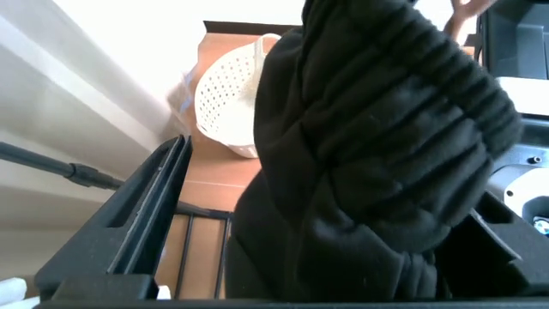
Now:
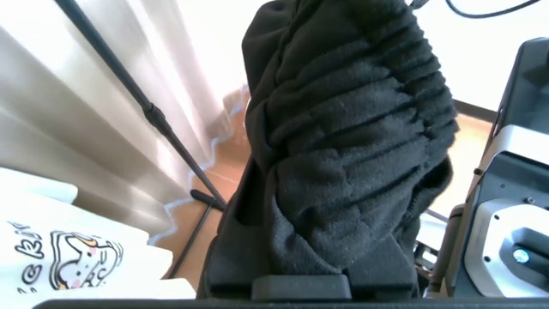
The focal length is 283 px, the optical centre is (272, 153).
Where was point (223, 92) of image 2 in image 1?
[164, 92]
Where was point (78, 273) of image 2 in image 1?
out of view
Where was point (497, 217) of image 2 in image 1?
[510, 193]
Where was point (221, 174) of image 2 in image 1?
[192, 179]
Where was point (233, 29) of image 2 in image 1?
[150, 20]
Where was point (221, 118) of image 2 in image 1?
[172, 121]
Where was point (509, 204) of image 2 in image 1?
[517, 173]
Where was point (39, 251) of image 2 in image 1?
out of view
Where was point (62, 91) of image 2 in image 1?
out of view
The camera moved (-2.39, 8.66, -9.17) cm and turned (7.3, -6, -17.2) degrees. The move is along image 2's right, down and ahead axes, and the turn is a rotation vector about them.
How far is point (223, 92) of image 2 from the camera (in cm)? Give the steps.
Same point in image 1: (164, 92)
Lens distortion: small
With the camera's turn undone = (164, 92) rotated by (-7.3, 6, 17.2) degrees = (215, 107)
Disparity in y = 107 - 92 = 15 px
Pixels from centre = 107 - 153 = -46 px
Depth = (focal length · move down - pixels from centre · move ahead) / disparity = (283 · 8.66 - (-46) · (-9.17)) / 15 = (2450.78 - 421.82) / 15 = 2028.96 / 15 = 135.3 cm
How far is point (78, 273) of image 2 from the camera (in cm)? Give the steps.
Same point in image 1: out of view, so can't triangulate
Depth by eye ≈ 51.8 cm
